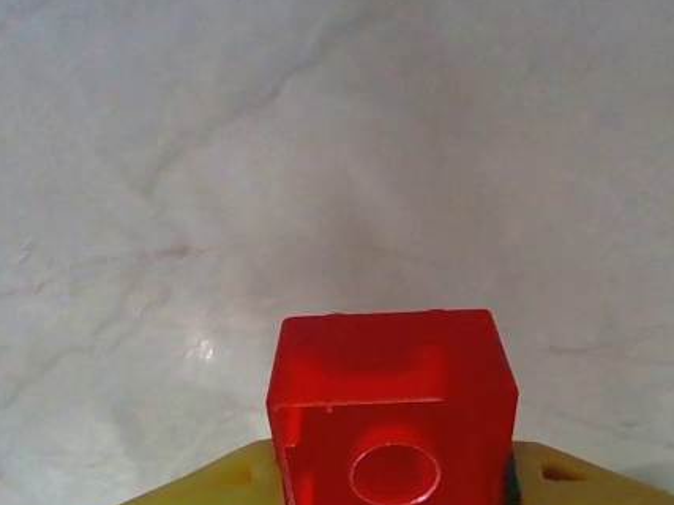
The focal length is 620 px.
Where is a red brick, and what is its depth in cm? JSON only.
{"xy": [390, 472], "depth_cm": 8.0}
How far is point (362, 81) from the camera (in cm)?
13.0
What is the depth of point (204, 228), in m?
0.142
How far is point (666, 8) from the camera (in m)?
0.127
